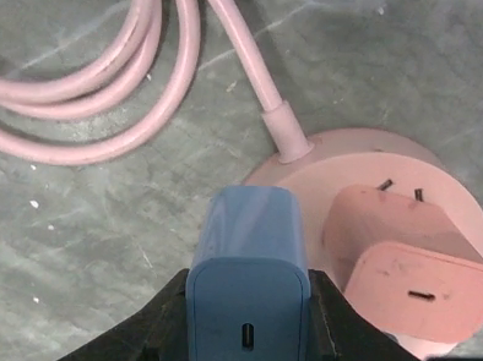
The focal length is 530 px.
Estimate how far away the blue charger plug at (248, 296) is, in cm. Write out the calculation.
Real span ≈ 2.7 cm
Endpoints: (186, 296), (309, 296)
Apparent span = 309 - 186 = 123 px
Distance = focal length * real span / apparent span = 530 * 2.7 / 123 = 11.6 cm
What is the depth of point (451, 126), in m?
0.202
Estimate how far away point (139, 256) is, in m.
0.218
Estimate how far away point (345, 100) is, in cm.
19.6
